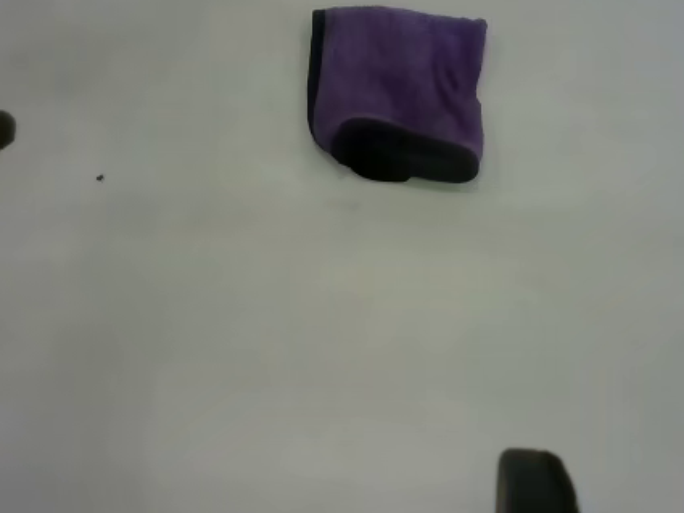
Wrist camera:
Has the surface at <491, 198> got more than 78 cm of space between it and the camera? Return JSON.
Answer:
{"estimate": false}
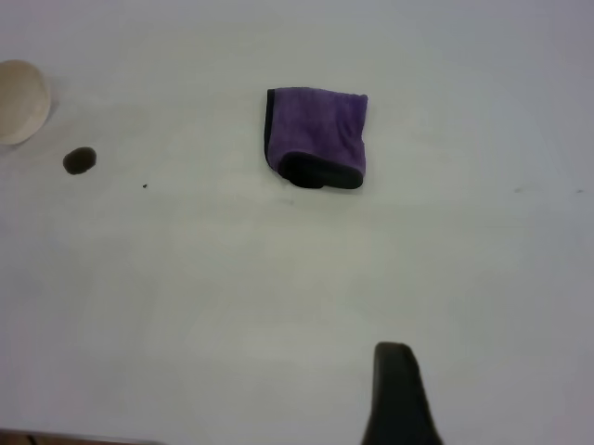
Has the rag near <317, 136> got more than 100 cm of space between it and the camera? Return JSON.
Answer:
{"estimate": false}
